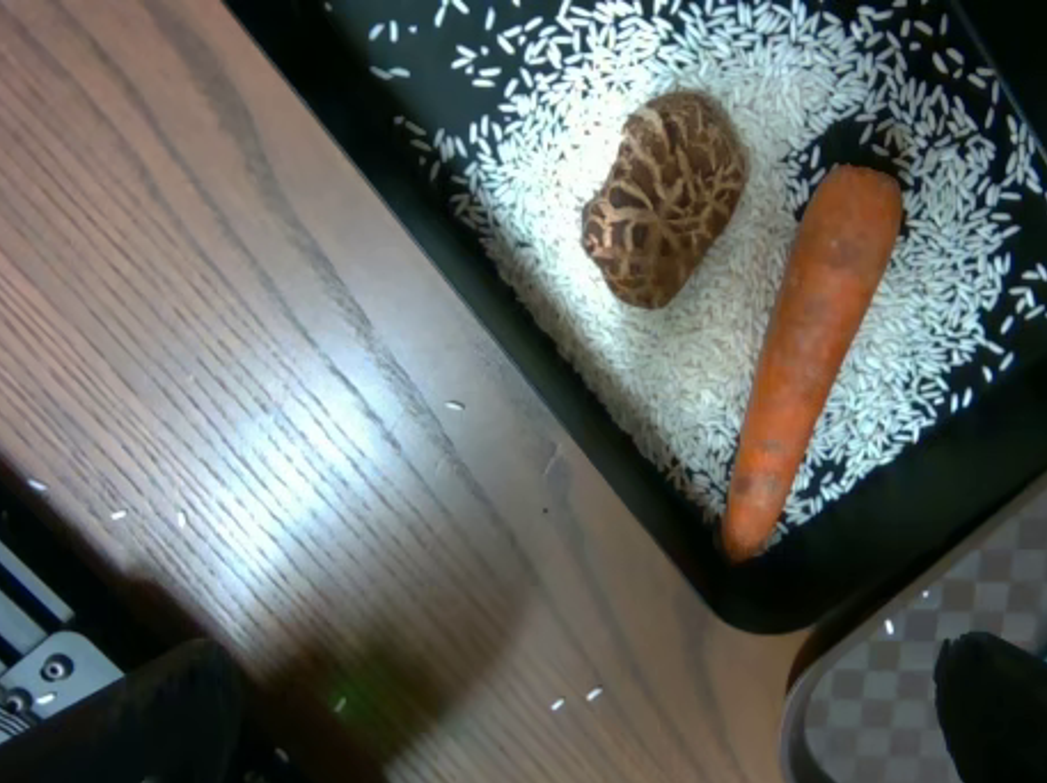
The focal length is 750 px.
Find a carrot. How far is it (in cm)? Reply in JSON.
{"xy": [851, 218], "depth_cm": 22.1}
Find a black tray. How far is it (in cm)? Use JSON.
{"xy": [851, 557], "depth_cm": 26.1}
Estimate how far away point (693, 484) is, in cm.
26.7
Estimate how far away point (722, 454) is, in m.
0.264
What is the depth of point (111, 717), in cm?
7.1
